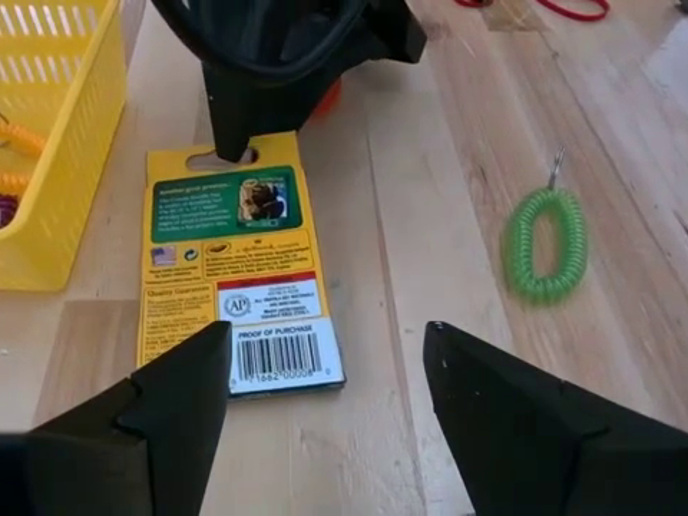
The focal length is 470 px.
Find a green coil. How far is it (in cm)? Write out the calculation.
Pixel: (546, 288)
Edges: (505, 245), (586, 245)
Size in the image = 586 - 505 = 81 px
Actual size ≈ 3.5 cm
Depth = focal length · actual size / size in the image = 470 · 3.5 / 81 = 20.3 cm
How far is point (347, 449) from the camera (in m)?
0.158
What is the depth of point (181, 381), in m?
0.073
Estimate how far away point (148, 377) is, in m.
0.074
